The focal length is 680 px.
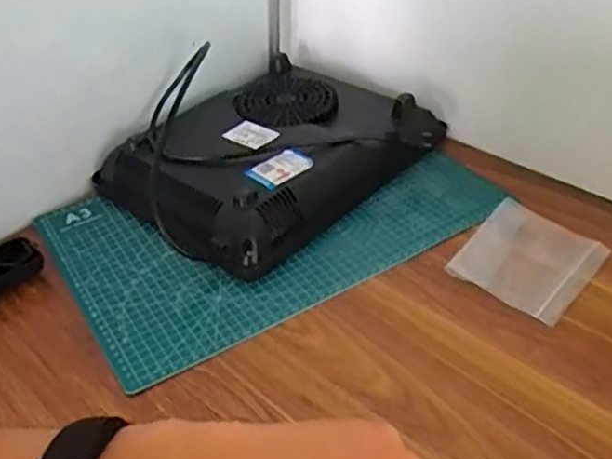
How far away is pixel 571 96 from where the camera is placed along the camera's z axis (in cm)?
75.1

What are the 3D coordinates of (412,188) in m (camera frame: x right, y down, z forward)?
(0.118, -0.045, 0.753)

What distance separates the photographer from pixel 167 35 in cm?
78.5

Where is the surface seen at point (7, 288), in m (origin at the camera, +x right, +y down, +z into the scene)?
(-0.290, 0.057, 0.658)

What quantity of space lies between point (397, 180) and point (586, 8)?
265mm

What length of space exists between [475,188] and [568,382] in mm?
265

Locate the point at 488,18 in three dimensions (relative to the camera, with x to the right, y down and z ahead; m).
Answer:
(0.206, -0.238, 0.765)

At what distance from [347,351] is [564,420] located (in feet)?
0.583

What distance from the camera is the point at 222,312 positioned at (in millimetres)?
627

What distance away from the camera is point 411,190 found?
2.457 ft

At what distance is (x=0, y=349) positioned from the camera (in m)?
0.624

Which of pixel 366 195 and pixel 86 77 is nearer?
pixel 86 77

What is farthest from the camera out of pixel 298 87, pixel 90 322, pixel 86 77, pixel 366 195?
pixel 298 87

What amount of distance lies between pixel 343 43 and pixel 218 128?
196mm

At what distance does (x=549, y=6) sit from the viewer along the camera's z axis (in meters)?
0.730

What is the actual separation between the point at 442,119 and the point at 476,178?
102 millimetres

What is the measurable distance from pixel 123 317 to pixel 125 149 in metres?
0.219

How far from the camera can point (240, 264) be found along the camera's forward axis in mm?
654

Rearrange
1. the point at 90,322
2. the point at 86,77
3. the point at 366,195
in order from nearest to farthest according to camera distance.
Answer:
1. the point at 90,322
2. the point at 86,77
3. the point at 366,195

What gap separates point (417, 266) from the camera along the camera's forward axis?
66.5cm

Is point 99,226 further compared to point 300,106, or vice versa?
point 300,106

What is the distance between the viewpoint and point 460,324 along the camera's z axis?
0.606 meters
